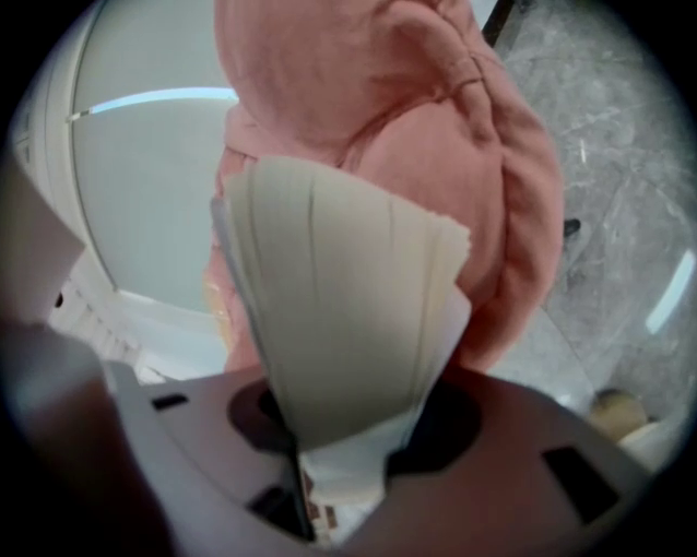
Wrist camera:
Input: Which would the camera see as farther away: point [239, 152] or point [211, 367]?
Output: point [211, 367]
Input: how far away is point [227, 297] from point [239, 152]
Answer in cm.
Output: around 45.3cm
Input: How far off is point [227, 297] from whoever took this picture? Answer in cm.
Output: around 46.8cm
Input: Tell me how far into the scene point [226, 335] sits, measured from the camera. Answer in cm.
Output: around 111.4cm
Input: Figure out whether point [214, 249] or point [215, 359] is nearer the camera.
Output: point [214, 249]
